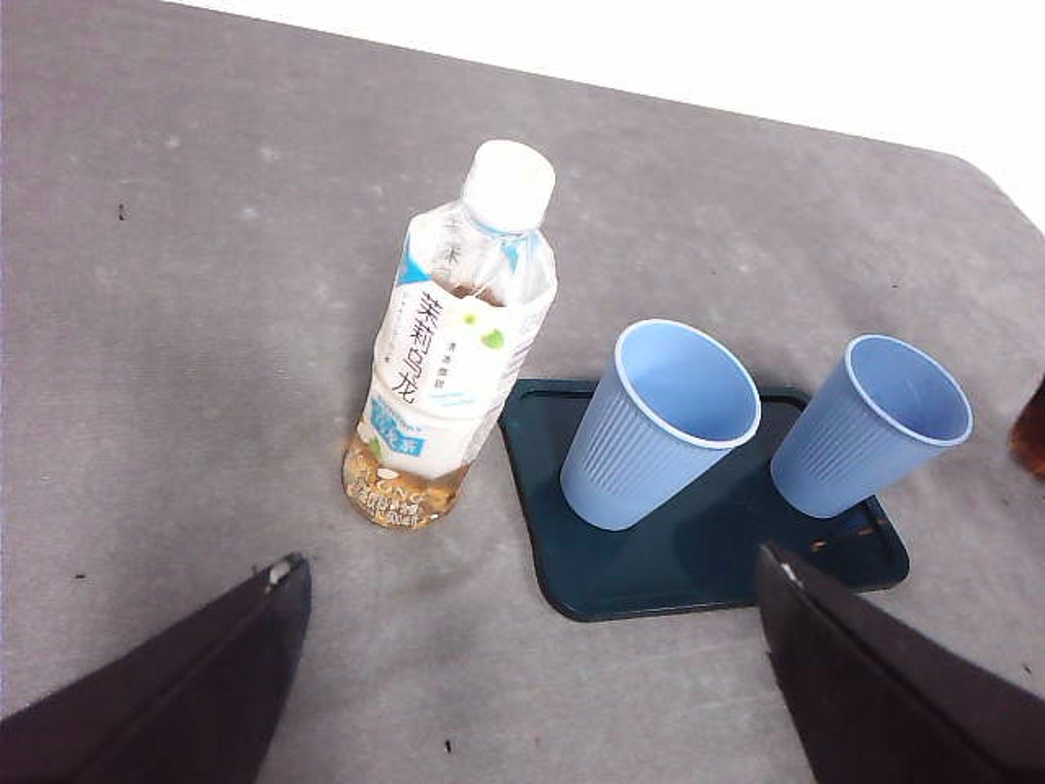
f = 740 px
How is the bottle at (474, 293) positioned relative to the camera? Give its x, y, z in mm, where the axes are x right, y down, z forward.
-22, -37, 274
